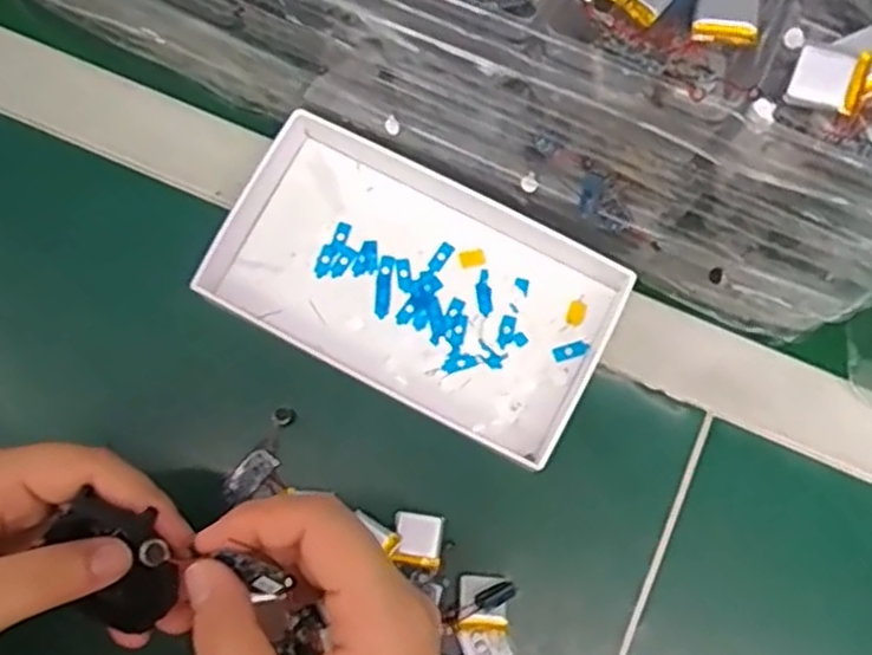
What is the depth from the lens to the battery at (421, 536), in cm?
36.9
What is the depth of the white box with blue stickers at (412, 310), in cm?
38.7
